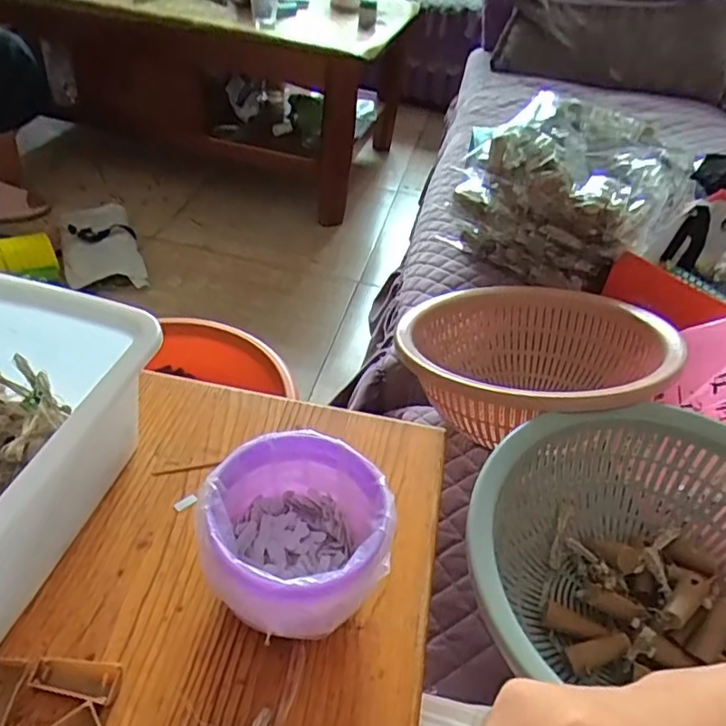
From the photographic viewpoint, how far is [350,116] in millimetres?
1523

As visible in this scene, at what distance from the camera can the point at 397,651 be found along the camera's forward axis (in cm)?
38.8

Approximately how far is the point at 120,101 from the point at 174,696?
166.8 cm

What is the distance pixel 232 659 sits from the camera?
1.245 feet

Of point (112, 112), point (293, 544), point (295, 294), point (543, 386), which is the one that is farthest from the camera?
point (112, 112)

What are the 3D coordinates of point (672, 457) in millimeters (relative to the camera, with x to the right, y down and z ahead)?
(269, 82, 533)

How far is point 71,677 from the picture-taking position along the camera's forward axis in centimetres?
35.5

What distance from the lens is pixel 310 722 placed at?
0.36 m

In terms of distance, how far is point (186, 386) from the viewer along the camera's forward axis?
529mm

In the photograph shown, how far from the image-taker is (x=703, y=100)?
1.35 meters

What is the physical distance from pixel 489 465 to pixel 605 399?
0.410 ft

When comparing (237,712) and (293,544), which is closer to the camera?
(237,712)

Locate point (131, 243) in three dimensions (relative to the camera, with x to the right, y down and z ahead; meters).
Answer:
(-0.563, -0.290, 1.493)

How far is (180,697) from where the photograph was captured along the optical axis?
0.36m

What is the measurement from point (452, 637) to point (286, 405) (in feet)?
0.78

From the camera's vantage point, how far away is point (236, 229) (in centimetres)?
169.3

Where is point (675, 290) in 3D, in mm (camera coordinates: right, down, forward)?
(399, -93, 782)

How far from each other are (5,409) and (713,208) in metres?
0.89

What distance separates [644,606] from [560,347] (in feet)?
1.10

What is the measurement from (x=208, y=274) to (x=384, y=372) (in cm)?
79.2

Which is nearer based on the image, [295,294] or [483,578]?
[483,578]

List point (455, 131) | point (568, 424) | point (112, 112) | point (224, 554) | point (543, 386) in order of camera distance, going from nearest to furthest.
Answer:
point (224, 554) < point (568, 424) < point (543, 386) < point (455, 131) < point (112, 112)
